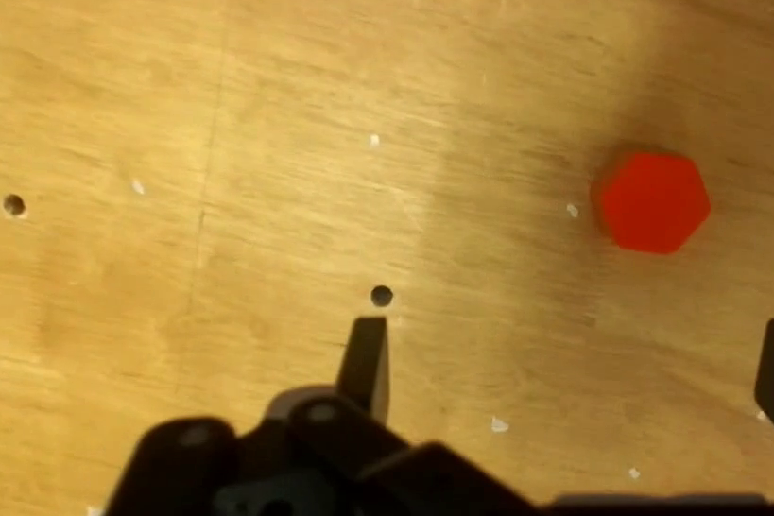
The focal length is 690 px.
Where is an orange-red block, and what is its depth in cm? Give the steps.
Location: (648, 194)
Opposite edges: (612, 239), (692, 162)
Size in the image = sqrt((692 - 612)**2 + (239 - 162)**2) = 111 px
Physical size ~ 3.8 cm
Distance from the camera = focal length * physical size / size in the image = 690 * 3.8 / 111 = 23.6 cm
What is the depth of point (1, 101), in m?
0.283
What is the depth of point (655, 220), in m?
0.248
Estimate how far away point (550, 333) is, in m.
0.291
